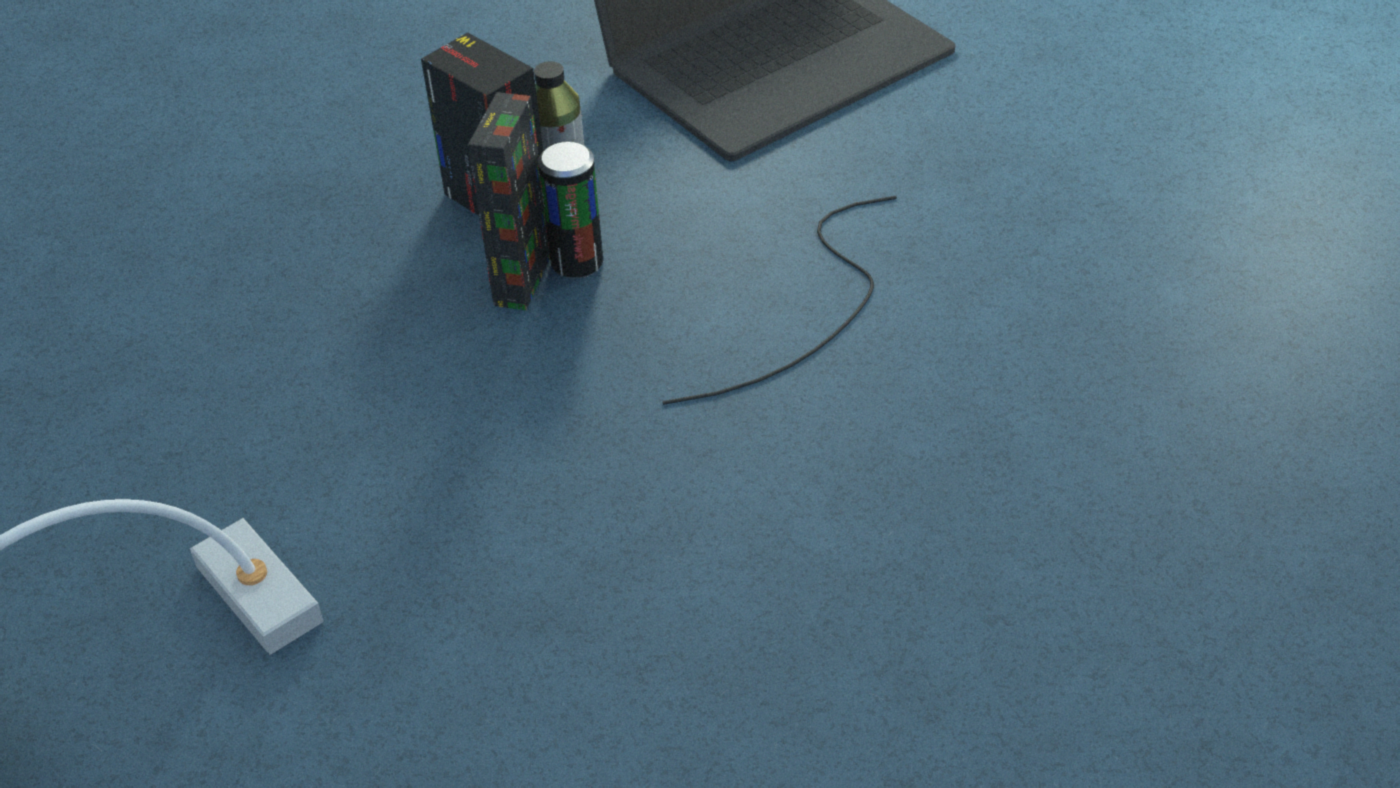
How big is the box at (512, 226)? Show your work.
Actual span: about 21.3 cm
Edge pixels: (496, 92), (523, 309)
Apparent span = sqrt((523 - 496)^2 + (309 - 92)^2) = 219 px
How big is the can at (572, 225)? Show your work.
Actual span: about 13.8 cm
Edge pixels: (563, 142), (578, 277)
Apparent span = sqrt((578 - 563)^2 + (277 - 142)^2) = 136 px
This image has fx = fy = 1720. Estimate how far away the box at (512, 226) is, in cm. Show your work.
Distance = focal length * actual span / apparent span = 1720 * 21.3 / 219 = 167.3 cm
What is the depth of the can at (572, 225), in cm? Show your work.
Distance = focal length * actual span / apparent span = 1720 * 13.8 / 136 = 174.5 cm
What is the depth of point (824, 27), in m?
1.990
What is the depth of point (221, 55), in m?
2.014
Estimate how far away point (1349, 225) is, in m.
1.728
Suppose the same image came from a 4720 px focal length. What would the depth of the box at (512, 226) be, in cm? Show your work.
Distance = focal length * actual span / apparent span = 4720 * 21.3 / 219 = 459.1 cm
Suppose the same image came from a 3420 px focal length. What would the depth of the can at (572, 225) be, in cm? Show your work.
Distance = focal length * actual span / apparent span = 3420 * 13.8 / 136 = 347.0 cm
